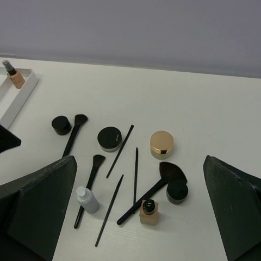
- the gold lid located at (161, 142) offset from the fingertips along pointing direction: 0.225 metres
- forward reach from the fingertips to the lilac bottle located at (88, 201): 0.080 metres
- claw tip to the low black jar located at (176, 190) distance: 0.331 metres
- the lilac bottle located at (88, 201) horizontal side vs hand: left
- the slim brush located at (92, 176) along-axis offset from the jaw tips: 0.164 metres
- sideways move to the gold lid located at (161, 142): 0.053 metres right
